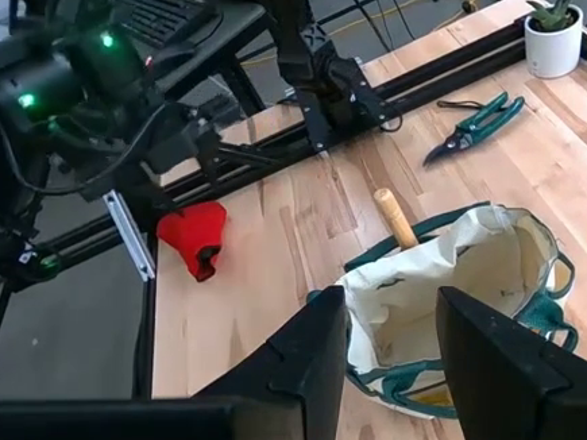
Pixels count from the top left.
**Question:** dist the point at (501, 327) to the point at (402, 385) (metres)?
**Answer:** That's roughly 0.249 meters.

**Question:** I want to know how far the point at (72, 392) is from the point at (263, 204). Use metres.
**Answer:** About 1.539 meters apart.

**Question:** Which one is more distant from the lens: the point at (72, 392) or the point at (402, 385)?
**Answer:** That's the point at (72, 392).

**Question:** Depth to the point at (501, 327), please. Use metres.
**Answer:** 0.076 meters, roughly.

